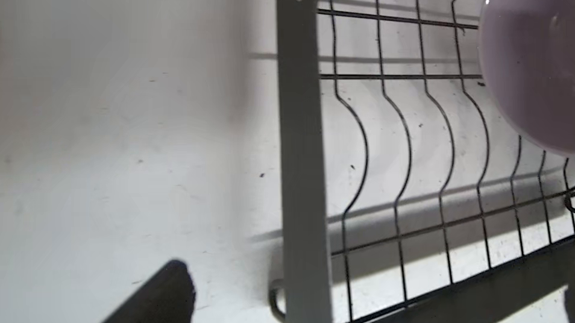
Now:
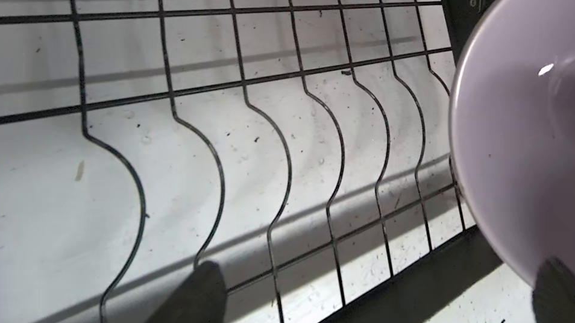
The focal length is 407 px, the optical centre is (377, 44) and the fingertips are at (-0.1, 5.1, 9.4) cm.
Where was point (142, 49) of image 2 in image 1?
[366, 41]
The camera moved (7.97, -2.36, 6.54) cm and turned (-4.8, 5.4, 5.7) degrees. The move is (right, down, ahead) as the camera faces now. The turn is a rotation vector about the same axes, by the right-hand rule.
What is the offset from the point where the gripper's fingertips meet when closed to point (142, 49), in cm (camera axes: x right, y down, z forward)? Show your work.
Match in image 1: (366, 41)
Lens distortion: small
Corrected for the turn = (366, 41) rotated by (4.8, -5.4, -5.7) degrees = (325, 10)
Disparity in x = 325 - 142 = 183 px
Pixels from centre = 325 - 377 = -52 px
Depth = (focal length * move right - pixels from centre * move ahead) / disparity = (407 * 7.97 - (-52) * 6.54) / 183 = (3243.79 - (-340.08)) / 183 = 3583.87 / 183 = 19.6 cm
Right of the camera = (x - centre x) * depth / focal length = (142 - 377) * 19.6 / 407 = -11.3 cm
Down from the camera = (y - centre y) * depth / focal length = (49 - 44) * 19.6 / 407 = 0.2 cm
Offset = (right, down, depth) - fingertips = (-11.3, 0.2, 19.6) - (-0.1, 5.1, 9.4) = (-11.2, -4.9, 10.2) cm
Between the fingers? no
